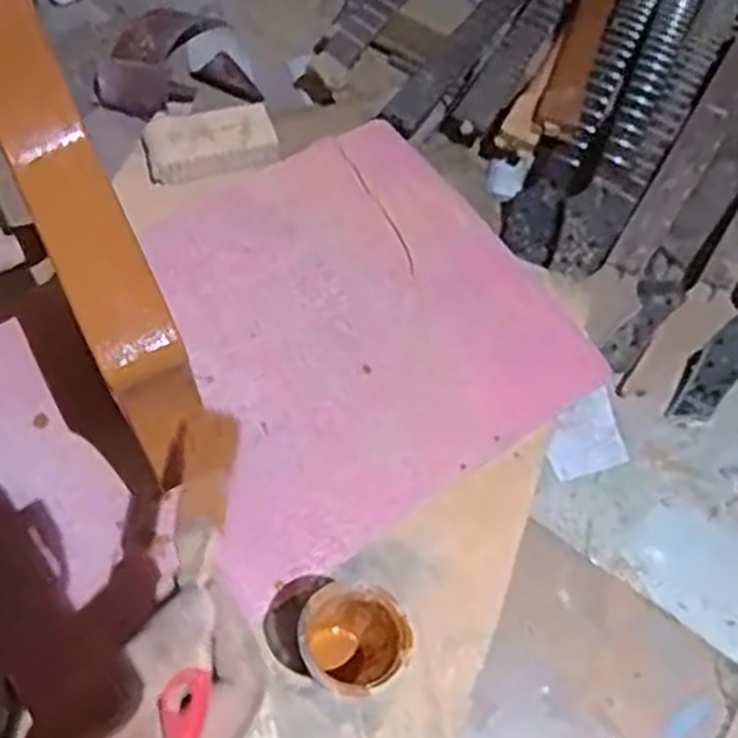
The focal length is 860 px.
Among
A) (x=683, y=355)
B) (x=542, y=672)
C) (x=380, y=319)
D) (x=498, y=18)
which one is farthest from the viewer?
(x=498, y=18)

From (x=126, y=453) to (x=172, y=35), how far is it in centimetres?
93.1

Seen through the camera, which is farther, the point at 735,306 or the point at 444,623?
the point at 735,306

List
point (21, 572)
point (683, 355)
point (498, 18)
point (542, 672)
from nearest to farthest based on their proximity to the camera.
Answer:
point (21, 572)
point (542, 672)
point (683, 355)
point (498, 18)

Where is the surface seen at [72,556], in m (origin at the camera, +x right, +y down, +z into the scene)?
(-0.223, 0.141, 0.623)

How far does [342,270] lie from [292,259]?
4.5 cm

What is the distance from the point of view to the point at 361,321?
742mm

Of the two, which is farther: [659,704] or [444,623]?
[659,704]

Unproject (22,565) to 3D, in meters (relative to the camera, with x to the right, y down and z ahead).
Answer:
(-0.260, 0.148, 0.617)

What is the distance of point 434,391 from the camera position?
719 millimetres

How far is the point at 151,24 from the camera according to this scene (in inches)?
54.01

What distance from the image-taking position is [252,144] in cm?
79.0

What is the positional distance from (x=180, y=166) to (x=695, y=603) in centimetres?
80.8

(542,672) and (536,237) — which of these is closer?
(542,672)

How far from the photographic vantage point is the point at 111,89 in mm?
1316

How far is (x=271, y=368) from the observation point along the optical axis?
71.5 centimetres

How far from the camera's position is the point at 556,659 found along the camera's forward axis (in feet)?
3.435

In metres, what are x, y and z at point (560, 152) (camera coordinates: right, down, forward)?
(0.271, -0.312, 1.298)

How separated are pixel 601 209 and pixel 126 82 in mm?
739

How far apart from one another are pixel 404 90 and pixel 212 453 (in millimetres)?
1047

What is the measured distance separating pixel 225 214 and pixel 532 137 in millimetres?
681

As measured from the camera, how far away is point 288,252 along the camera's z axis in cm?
76.4

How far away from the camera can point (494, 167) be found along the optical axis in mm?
1344
